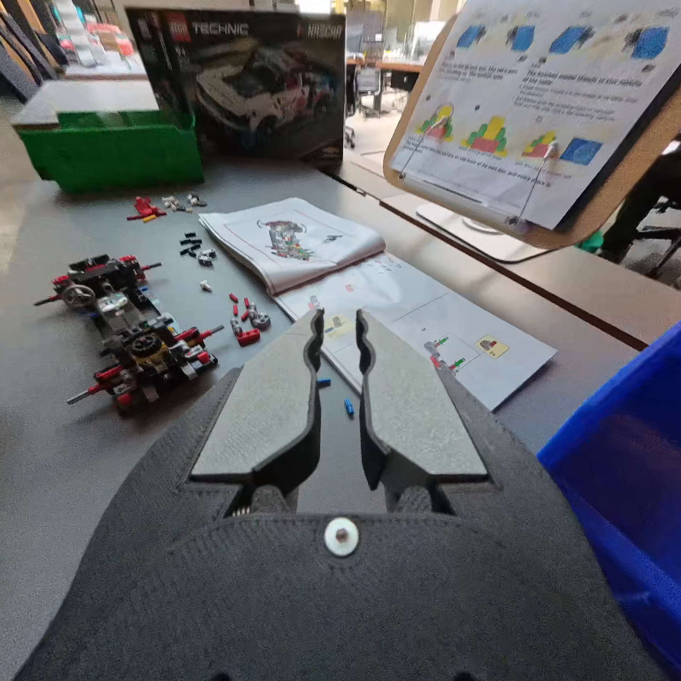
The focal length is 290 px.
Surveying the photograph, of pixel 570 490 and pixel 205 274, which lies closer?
pixel 570 490

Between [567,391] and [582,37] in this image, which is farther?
[582,37]

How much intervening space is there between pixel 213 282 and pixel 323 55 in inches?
24.41

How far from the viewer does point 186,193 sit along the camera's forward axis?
0.586 m

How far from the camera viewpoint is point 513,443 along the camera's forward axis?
0.233ft

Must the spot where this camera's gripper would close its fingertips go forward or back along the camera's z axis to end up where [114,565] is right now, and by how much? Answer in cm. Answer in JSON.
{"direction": "back", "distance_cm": 10.3}

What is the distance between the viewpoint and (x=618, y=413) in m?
0.249

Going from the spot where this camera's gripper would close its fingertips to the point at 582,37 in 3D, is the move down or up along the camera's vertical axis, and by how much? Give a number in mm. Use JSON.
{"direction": "up", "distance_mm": 320}

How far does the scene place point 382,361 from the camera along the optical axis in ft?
0.323

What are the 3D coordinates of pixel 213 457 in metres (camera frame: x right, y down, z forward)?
(-0.030, 0.027, 0.067)

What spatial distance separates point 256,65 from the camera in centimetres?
64.4

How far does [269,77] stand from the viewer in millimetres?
660

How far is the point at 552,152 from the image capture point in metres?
0.335

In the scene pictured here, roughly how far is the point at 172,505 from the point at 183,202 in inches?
25.29

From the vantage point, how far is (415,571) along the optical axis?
0.046 meters

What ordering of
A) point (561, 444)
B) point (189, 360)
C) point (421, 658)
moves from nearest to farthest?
point (421, 658), point (561, 444), point (189, 360)

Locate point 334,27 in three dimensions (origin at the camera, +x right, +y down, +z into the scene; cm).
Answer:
(-1.3, -65.3, 59.6)

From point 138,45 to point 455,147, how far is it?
0.726 meters

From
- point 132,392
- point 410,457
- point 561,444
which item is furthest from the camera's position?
point 132,392

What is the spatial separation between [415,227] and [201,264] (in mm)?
356

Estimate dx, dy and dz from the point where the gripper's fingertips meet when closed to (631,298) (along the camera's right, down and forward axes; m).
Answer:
(0.377, -0.040, 0.217)

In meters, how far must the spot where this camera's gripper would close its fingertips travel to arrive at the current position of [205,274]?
0.310

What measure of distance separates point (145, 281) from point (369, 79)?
5.656 metres

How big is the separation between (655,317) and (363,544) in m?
0.483

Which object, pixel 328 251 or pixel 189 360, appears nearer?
pixel 189 360

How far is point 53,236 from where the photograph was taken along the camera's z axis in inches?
17.77

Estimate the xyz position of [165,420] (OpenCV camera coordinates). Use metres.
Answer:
(-0.147, 0.067, 0.239)
